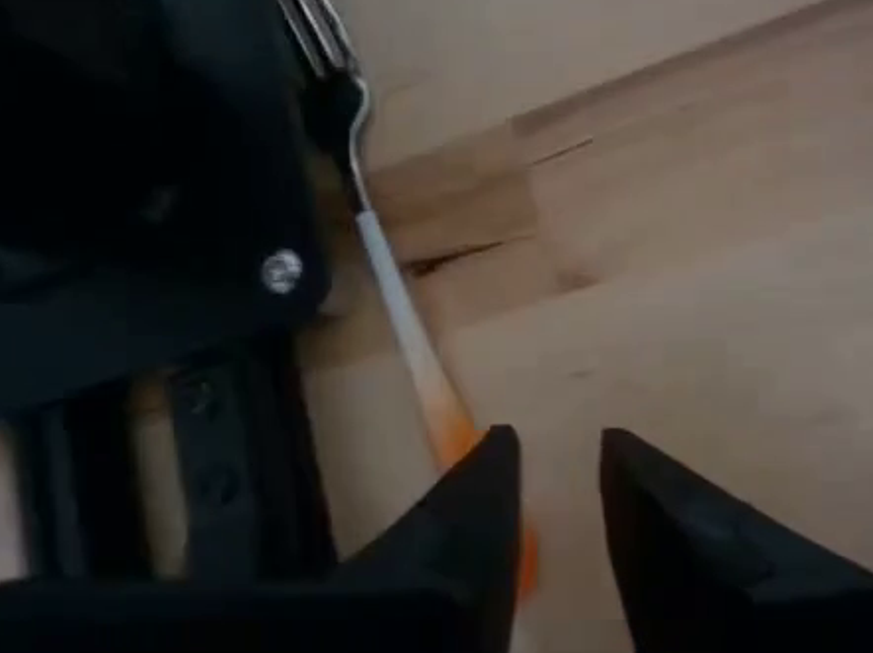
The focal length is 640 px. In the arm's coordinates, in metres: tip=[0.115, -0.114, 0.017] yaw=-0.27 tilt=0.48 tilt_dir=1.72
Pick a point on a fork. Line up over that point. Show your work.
Fork: at (336, 89)
Going straight down, the gripper lands at: (594, 443)
Gap right in the image ~ -0.067 m
Gap up in the image ~ 0.096 m
Image right, in the arm's axes = (cos(yaw), sin(yaw)) = (cos(-0.27), sin(-0.27)) = (0.964, -0.267)
Image up, in the arm's axes = (-sin(yaw), cos(yaw)) = (0.267, 0.964)
Move = gap right * image right + gap up * image up = -0.067 * (0.964, -0.267) + 0.096 * (0.267, 0.964) = (-0.039, 0.110) m
Target = tip + move = (0.115, -0.114) + (-0.039, 0.110) = (0.076, -0.004) m
Length of the move = sqrt((-0.039)**2 + 0.110**2) = 0.117 m
Lined up to begin with (within 0.02 m)? 0.117 >= 0.02, so no
